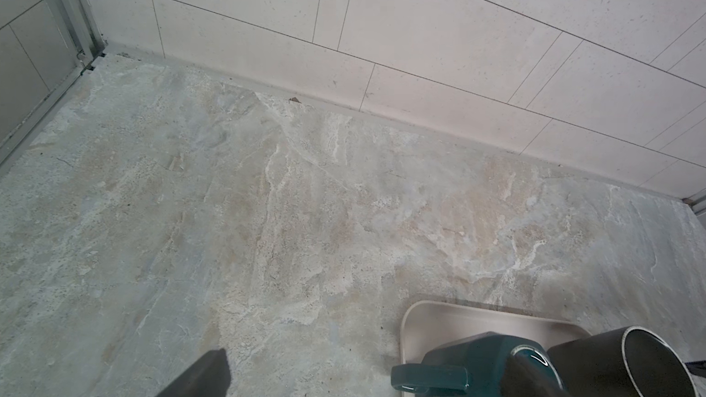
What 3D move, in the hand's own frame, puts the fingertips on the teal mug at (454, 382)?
72 millimetres to the right, 145 millimetres down and 88 millimetres forward.
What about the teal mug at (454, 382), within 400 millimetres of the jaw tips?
Yes.
